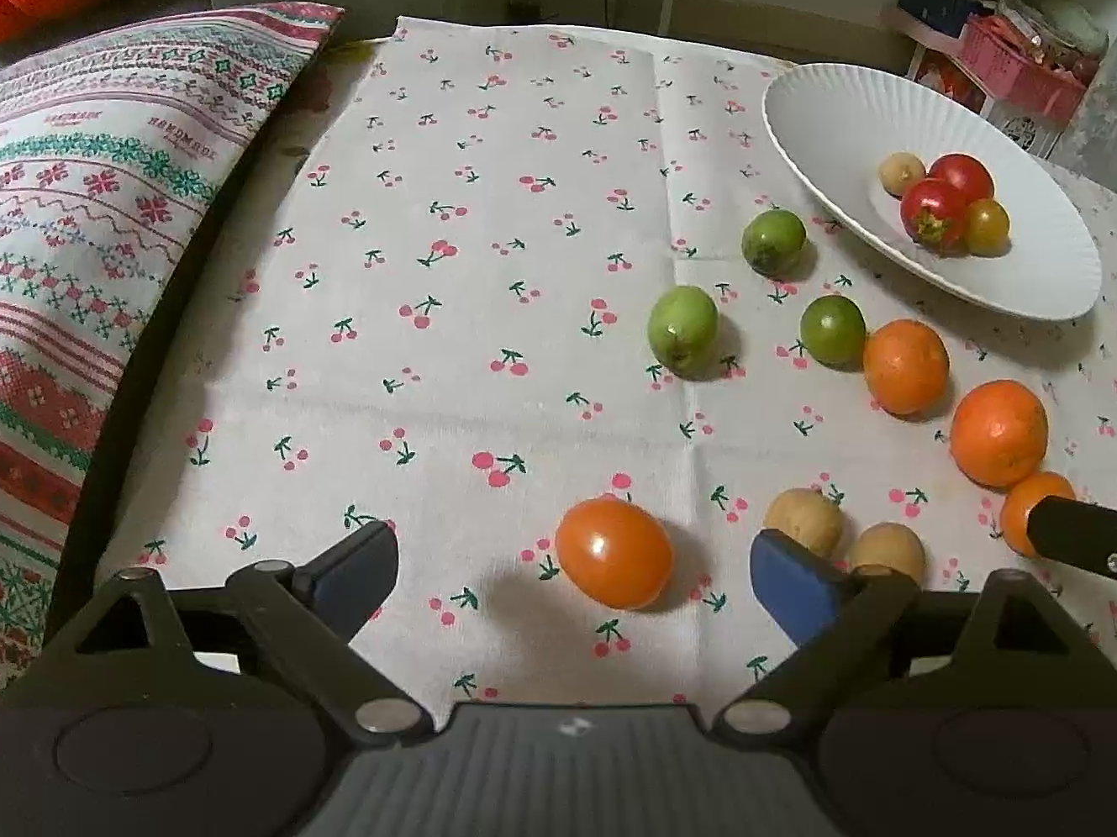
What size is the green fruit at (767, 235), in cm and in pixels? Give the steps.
True span ≈ 2.6 cm
Endpoints: (752, 220), (795, 263)
Span in the image = √((795 − 752)² + (263 − 220)²) = 61 px
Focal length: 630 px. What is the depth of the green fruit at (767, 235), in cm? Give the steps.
Distance = focal length × true span / span in the image = 630 × 2.6 / 61 = 26.9 cm
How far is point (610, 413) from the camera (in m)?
0.22
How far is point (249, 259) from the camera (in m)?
0.25
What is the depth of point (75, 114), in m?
0.21
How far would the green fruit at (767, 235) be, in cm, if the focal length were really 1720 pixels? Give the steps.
Distance = focal length × true span / span in the image = 1720 × 2.6 / 61 = 73.3 cm
